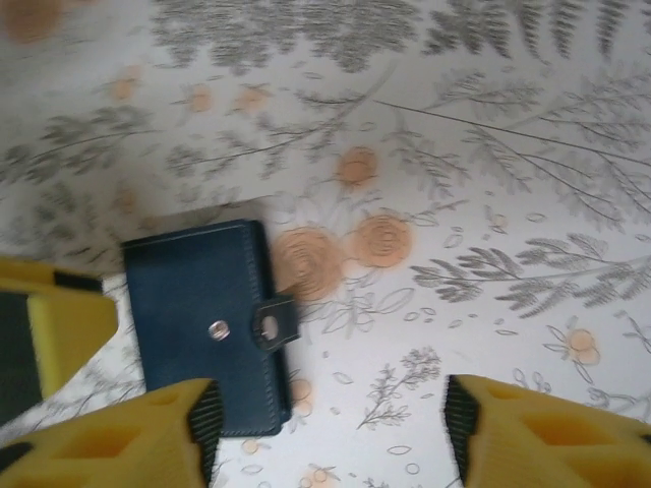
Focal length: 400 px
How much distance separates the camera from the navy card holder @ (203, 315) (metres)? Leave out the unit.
0.197
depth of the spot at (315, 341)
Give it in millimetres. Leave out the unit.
206
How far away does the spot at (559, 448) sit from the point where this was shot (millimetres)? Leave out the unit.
59
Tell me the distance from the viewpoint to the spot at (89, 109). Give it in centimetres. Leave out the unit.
22.3
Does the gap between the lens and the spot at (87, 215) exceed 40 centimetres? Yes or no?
no
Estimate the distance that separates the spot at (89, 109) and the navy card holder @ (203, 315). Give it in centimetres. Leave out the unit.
13.7
